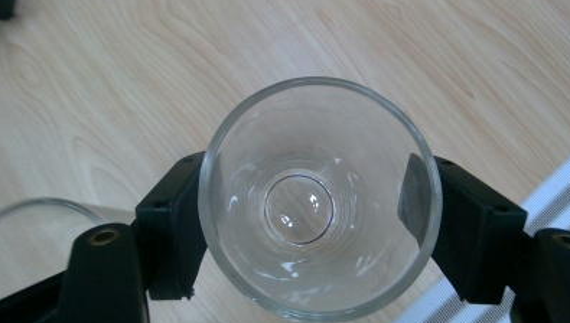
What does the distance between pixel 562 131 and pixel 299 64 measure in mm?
232

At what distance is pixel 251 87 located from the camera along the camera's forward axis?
255 mm

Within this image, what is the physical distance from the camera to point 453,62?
0.901 ft

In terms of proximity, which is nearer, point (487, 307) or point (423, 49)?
point (487, 307)

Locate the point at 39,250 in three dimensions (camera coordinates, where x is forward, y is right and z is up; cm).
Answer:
(21.7, -17.2, -6.2)

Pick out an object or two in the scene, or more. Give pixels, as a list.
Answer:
- clear drinking glass (315,202)

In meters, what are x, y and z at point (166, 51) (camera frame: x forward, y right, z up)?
(0.255, -0.097, 0.091)

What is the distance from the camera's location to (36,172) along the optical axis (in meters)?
0.227

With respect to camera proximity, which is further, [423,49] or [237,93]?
[423,49]

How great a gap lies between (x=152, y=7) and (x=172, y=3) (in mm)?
17

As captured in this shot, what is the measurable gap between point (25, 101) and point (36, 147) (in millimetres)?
39

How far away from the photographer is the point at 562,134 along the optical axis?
26.8 centimetres

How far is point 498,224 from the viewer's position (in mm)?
69

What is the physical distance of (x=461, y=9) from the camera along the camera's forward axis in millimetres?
287

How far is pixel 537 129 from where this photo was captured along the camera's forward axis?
0.268 m

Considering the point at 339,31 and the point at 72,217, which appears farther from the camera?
the point at 339,31

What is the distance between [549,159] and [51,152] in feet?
1.302

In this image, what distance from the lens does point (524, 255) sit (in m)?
0.070
